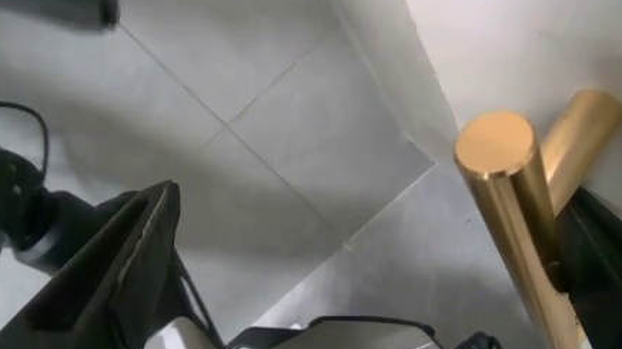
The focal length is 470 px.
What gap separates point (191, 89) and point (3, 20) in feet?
0.84

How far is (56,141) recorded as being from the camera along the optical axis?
69.9cm

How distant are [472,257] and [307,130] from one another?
46.7 centimetres

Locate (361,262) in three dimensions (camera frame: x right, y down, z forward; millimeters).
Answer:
(132, 232, 1192)

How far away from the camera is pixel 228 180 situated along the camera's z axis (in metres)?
0.90

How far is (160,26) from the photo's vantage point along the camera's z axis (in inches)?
26.29

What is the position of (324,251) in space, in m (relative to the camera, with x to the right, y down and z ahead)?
(0.035, 0.201, 1.191)

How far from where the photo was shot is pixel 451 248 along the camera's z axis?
1052mm

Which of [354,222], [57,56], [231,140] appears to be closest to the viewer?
[57,56]

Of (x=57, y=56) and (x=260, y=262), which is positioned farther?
(x=260, y=262)

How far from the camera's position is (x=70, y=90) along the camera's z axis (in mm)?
664

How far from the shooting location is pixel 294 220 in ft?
3.47

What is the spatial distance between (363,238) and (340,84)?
1.604 feet

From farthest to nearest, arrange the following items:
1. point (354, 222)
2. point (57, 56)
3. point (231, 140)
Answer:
point (354, 222) → point (231, 140) → point (57, 56)

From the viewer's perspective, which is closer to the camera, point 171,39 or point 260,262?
point 171,39

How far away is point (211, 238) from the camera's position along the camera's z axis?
97.7 centimetres

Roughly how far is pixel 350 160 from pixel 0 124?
2.080 feet

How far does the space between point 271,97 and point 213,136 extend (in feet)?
0.40

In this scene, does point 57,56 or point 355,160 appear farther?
point 355,160

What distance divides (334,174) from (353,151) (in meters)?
0.07

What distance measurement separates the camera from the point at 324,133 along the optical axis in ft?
3.07

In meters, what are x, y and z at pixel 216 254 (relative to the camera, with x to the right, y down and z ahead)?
(-0.208, 0.177, 1.011)

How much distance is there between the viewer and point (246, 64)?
2.511ft
